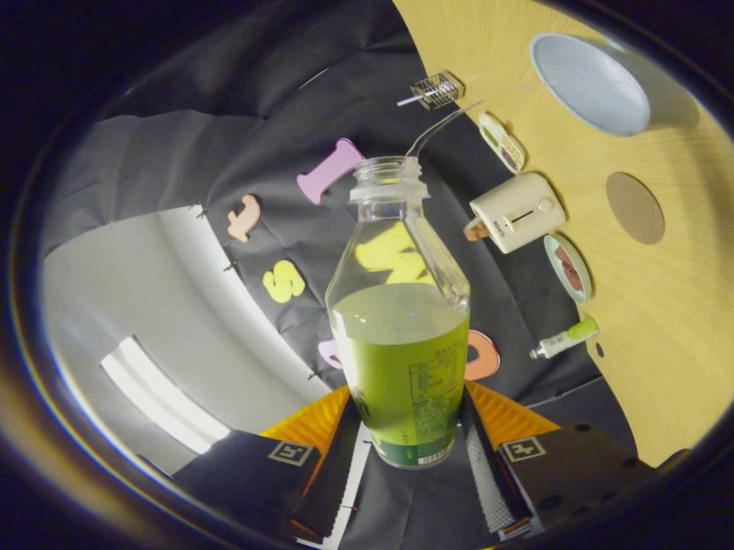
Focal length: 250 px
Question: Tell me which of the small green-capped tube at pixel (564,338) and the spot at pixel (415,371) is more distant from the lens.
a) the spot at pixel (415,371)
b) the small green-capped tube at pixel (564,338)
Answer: b

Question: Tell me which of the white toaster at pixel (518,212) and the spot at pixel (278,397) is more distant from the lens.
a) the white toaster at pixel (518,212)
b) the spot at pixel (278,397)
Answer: b

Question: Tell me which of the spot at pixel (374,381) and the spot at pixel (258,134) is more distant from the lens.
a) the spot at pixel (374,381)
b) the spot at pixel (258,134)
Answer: b

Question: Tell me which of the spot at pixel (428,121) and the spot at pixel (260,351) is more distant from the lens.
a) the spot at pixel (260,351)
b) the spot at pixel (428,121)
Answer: a

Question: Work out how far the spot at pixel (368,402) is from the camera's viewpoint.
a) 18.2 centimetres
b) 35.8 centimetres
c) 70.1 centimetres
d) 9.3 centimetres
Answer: d

